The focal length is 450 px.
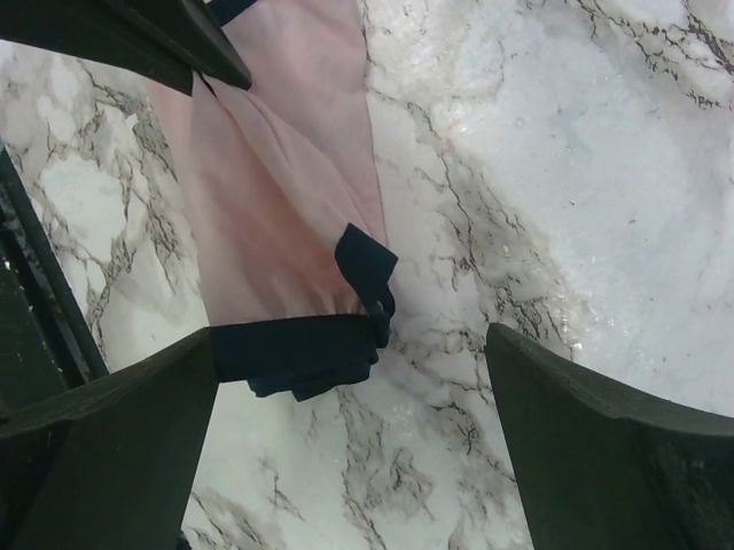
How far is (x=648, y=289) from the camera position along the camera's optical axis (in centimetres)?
17.9

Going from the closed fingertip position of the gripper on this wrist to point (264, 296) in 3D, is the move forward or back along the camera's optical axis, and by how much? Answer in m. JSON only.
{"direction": "back", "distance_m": 0.021}

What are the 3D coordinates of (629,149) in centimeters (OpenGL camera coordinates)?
(10.2, 5.1, -17.6)

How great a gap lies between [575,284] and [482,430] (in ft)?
0.244

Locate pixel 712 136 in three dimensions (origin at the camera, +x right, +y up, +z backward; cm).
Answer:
(13.1, 5.4, -17.0)

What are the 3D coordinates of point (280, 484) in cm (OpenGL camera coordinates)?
(-4.4, -10.1, -21.9)

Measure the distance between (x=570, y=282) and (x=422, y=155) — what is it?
0.267 ft

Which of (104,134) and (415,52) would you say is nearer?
(415,52)

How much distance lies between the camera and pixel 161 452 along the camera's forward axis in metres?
0.105

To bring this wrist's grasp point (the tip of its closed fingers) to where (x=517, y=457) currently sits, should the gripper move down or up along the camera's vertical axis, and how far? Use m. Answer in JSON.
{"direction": "down", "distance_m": 0.028}

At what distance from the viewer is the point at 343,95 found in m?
0.186

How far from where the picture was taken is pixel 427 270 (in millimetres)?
196

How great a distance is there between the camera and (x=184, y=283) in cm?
21.9

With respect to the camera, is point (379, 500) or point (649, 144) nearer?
point (649, 144)

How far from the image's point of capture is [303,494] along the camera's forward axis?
217 mm

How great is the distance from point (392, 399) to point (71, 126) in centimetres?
20.8

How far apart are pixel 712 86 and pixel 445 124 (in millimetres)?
101

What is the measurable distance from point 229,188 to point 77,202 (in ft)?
0.488

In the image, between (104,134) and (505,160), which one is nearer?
(505,160)

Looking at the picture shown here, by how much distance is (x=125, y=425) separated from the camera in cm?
9.0

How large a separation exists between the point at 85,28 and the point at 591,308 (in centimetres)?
18.8

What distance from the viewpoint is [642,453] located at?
2.50 inches

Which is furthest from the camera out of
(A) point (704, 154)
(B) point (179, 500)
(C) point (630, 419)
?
(A) point (704, 154)

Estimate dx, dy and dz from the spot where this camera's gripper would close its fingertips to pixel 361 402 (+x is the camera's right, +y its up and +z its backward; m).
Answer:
(0.002, -0.038, -0.058)

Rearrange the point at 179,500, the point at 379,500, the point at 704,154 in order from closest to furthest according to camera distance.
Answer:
the point at 179,500 → the point at 704,154 → the point at 379,500

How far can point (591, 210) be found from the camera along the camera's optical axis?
7.12 inches

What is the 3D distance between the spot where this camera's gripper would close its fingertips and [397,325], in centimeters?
5.4
